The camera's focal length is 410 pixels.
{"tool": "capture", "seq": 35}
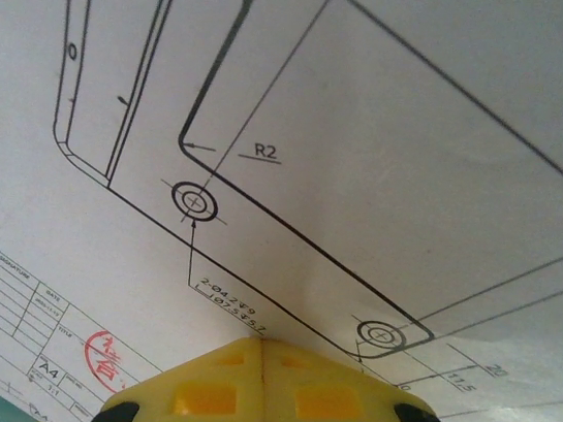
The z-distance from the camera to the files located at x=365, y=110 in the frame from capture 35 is five centimetres.
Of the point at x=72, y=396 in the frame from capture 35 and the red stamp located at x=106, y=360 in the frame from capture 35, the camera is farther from the point at x=72, y=396 in the frame from capture 35.
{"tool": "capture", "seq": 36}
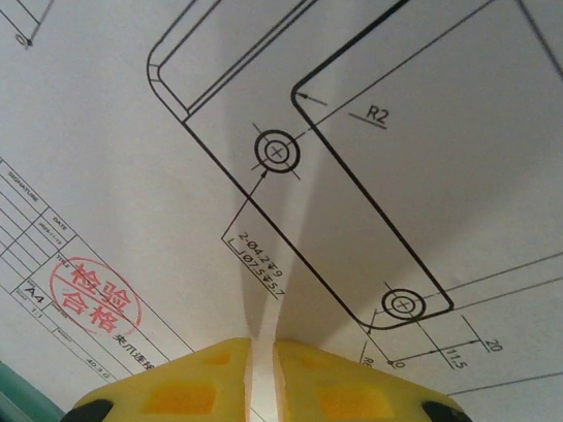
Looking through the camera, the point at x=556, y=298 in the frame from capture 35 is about six centimetres away.
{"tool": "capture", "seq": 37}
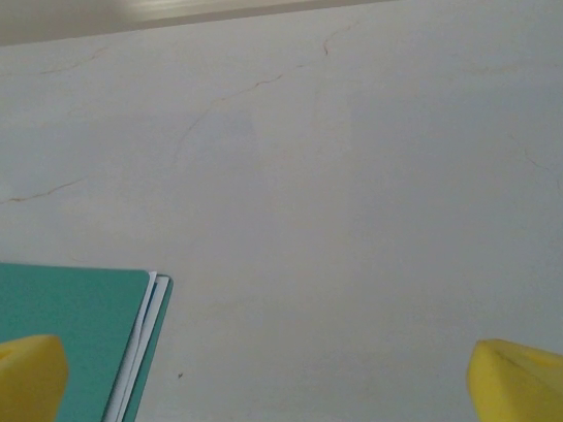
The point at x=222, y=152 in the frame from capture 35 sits six centimetres from the camera.
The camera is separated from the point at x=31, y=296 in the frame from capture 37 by twenty centimetres.
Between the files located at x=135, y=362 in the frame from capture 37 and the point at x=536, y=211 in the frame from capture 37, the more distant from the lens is the point at x=536, y=211 in the frame from capture 37.
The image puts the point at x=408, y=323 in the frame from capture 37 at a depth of seventeen centimetres.
